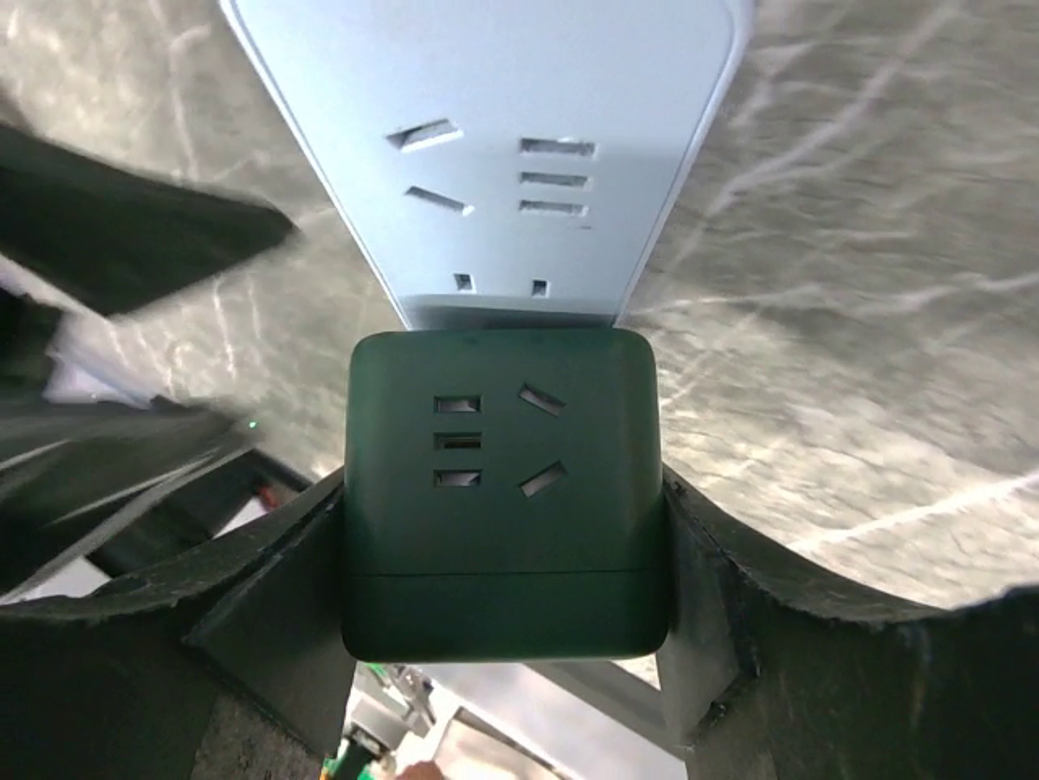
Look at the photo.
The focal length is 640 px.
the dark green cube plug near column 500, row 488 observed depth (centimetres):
10.7
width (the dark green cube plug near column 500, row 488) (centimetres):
5.5
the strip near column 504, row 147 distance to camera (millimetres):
67
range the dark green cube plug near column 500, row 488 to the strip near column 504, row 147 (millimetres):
58
